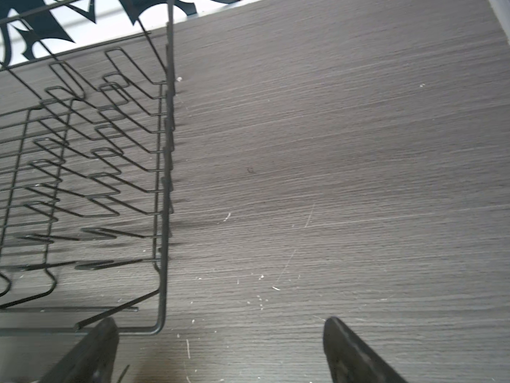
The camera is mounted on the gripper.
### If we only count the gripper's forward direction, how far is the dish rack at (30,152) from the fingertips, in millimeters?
About 304 millimeters.

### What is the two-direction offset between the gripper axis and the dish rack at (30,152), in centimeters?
Left 30.8 centimeters, down 3.5 centimeters.

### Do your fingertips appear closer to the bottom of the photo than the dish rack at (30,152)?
Yes.

